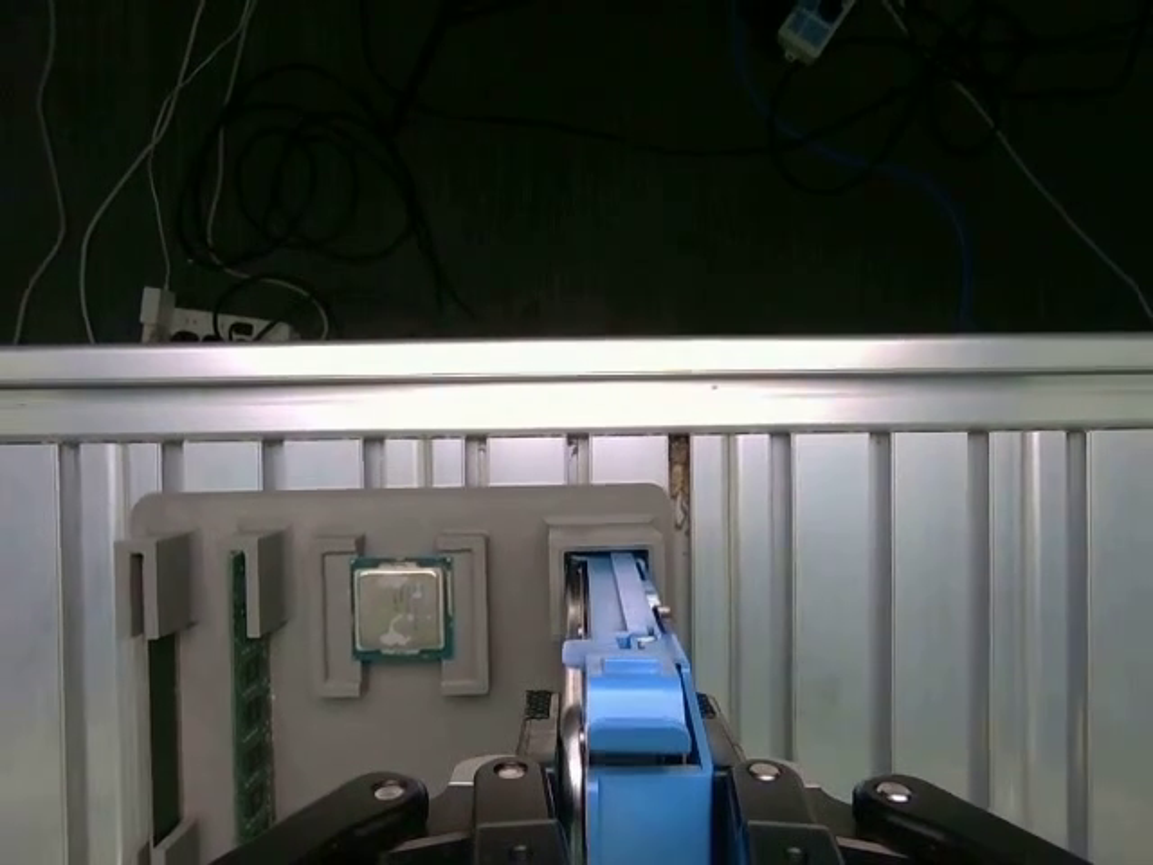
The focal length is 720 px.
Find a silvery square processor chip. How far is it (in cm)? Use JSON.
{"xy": [402, 608], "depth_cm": 25.9}
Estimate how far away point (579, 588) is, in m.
0.221
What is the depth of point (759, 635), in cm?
28.3
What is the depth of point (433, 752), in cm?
27.1
